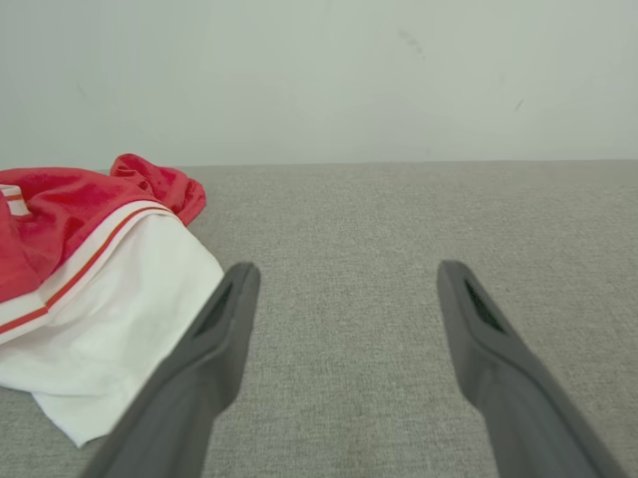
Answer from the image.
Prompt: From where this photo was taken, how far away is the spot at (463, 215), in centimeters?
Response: 32.4cm

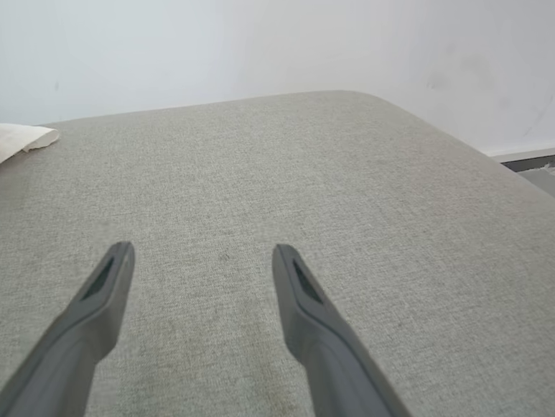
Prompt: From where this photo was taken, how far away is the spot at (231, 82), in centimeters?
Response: 63.9cm

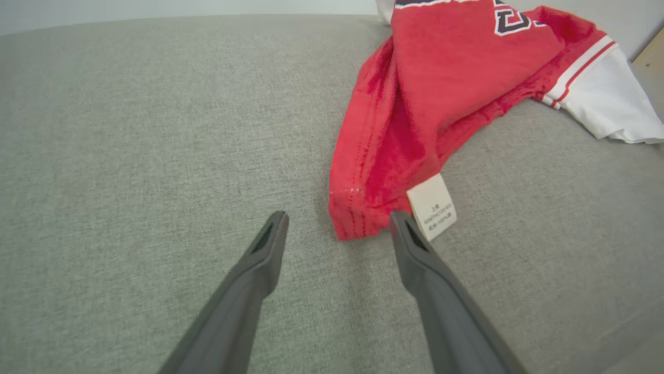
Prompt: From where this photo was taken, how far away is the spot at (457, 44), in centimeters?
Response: 18.9cm

